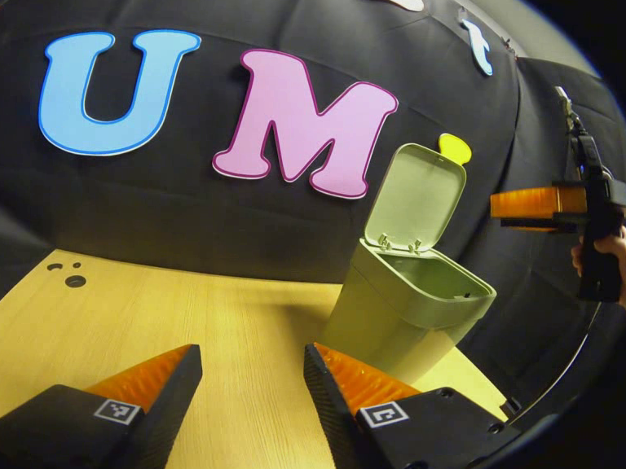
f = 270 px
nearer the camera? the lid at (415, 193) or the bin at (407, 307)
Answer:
The bin
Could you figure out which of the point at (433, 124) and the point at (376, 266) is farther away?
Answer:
The point at (433, 124)
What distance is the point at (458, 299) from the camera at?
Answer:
About 11 inches
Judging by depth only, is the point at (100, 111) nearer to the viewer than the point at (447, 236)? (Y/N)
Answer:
Y
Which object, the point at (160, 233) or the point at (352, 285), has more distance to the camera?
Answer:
The point at (160, 233)
